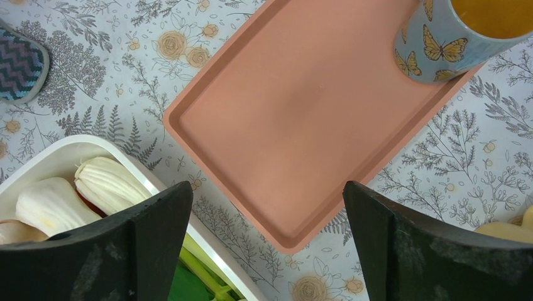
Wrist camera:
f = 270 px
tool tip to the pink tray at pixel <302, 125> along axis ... 15.6 cm
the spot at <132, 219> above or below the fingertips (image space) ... Below
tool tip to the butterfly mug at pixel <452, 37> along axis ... 13.5 cm
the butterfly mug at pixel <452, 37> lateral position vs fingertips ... Right: 15.3 cm
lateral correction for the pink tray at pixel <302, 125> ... Right
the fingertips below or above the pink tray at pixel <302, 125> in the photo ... Below
